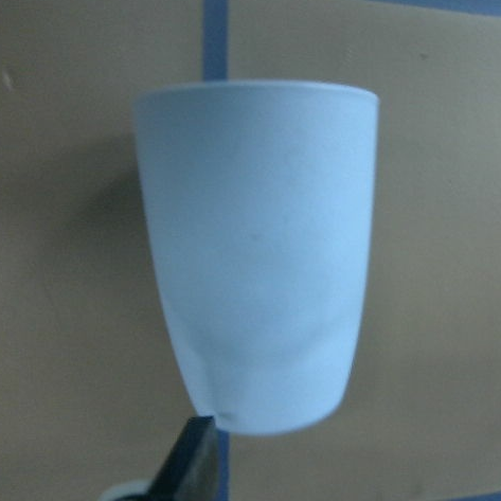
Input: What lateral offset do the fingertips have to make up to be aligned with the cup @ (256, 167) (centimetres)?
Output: Probably 3.1 centimetres to the left.
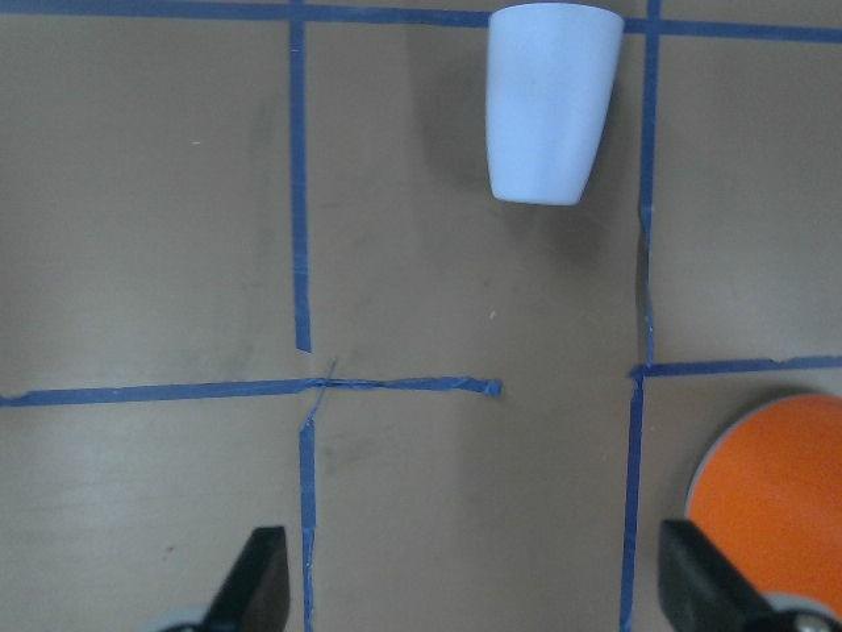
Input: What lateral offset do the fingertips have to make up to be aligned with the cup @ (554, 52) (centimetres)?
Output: Probably 5.8 centimetres to the right.
